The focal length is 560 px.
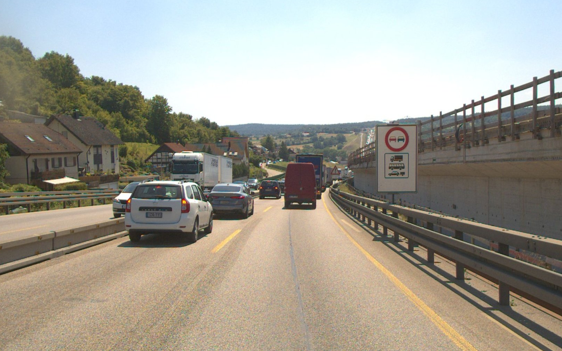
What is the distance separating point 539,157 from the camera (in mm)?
16254

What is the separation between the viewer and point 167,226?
1321 cm

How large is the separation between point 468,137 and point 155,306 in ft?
60.3

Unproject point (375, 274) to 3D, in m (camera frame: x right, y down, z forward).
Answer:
(1.65, 1.64, 9.72)

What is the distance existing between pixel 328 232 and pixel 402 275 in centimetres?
815

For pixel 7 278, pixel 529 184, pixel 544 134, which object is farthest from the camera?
pixel 529 184

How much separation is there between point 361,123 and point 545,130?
17.1 feet

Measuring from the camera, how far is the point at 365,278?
30.6 ft

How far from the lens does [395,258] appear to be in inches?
465

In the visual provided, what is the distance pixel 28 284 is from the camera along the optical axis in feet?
28.3

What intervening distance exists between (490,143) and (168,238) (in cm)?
1262

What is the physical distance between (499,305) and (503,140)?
502 inches

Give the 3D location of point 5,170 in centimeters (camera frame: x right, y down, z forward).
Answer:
(-3366, -51, 6970)

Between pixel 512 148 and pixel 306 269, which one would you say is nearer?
pixel 306 269

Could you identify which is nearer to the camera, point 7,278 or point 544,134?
point 7,278

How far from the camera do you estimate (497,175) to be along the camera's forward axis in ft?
71.6

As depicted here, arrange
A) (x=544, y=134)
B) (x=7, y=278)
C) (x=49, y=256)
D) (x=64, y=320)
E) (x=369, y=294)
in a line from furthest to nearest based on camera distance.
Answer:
(x=544, y=134) > (x=49, y=256) > (x=7, y=278) > (x=369, y=294) > (x=64, y=320)

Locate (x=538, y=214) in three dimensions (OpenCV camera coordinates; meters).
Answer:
(8.67, 1.25, 18.65)

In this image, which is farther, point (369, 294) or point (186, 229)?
point (186, 229)

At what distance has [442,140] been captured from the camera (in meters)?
26.2

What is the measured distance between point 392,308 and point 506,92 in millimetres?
13422

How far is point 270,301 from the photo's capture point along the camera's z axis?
752 cm

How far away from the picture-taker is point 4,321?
6279 mm
